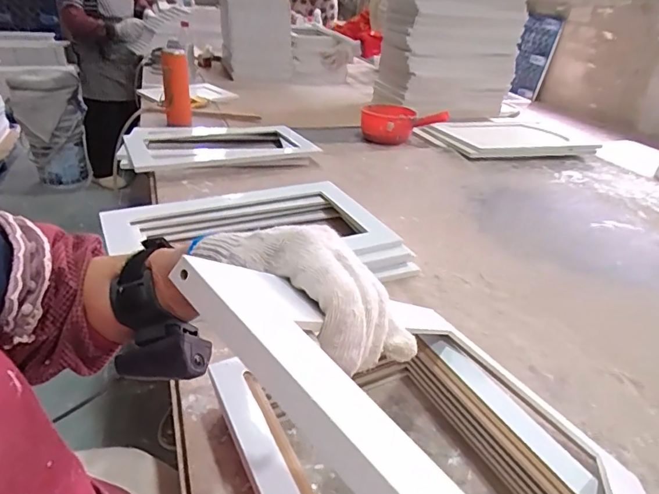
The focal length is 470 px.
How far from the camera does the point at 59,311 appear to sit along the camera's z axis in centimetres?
33.0

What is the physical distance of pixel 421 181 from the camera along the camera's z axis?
3.716ft

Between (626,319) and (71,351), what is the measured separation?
0.732 meters

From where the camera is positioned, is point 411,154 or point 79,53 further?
point 79,53

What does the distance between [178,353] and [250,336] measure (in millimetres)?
178

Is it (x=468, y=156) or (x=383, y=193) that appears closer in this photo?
(x=383, y=193)

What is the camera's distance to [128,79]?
7.960 ft

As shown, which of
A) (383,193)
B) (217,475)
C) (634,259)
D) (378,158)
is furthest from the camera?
(378,158)

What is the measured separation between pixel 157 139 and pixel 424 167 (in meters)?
0.708

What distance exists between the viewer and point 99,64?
243.1 centimetres

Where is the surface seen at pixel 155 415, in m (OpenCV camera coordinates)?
(-0.553, 0.536, 1.479)

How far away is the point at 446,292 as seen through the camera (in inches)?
28.03

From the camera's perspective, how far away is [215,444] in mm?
466

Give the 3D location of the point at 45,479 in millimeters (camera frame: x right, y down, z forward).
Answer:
(-128, 105, 210)

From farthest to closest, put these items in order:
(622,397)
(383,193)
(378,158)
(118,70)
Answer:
(118,70)
(378,158)
(383,193)
(622,397)

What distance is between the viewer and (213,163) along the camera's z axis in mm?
1074

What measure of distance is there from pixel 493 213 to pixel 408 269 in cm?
30.7

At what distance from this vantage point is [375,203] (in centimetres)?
99.1

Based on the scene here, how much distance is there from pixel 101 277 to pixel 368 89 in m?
1.827

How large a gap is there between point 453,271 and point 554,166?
75.6 centimetres

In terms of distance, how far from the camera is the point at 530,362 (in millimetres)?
605

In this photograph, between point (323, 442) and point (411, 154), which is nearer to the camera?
point (323, 442)

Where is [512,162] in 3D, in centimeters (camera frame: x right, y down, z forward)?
(49.2, -22.7, 125.2)
